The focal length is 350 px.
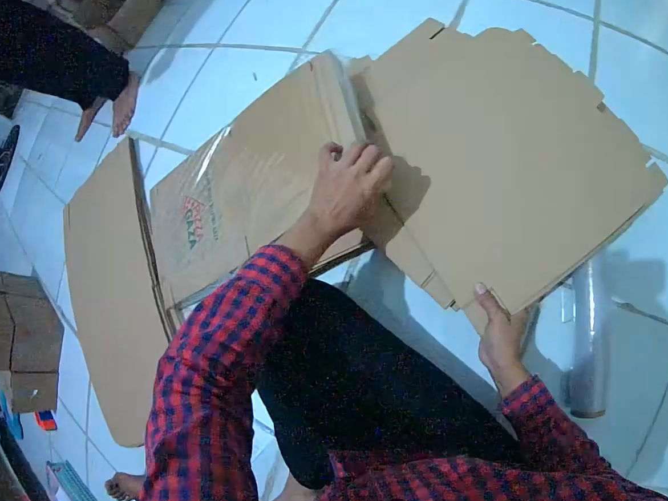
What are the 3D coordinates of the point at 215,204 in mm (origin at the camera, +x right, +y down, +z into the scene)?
(-218, -80, 612)

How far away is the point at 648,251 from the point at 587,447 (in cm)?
36.4

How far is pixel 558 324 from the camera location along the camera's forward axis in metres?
0.48

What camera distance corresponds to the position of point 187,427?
219mm

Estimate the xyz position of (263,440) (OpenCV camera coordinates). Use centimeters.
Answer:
(-14.7, 36.0, 59.4)

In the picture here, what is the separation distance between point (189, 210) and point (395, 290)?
0.42 meters

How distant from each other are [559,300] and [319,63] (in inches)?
22.00

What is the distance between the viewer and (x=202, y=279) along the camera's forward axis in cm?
60.9

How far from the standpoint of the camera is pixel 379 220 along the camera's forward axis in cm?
51.2

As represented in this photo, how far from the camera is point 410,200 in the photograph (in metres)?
0.49

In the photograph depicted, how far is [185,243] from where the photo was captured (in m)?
0.65

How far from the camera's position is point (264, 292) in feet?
1.11

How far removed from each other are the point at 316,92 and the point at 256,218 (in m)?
0.22

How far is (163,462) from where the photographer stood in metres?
0.19

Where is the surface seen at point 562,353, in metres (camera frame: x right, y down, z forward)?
(0.362, 0.174, 0.465)

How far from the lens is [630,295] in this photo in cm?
42.1
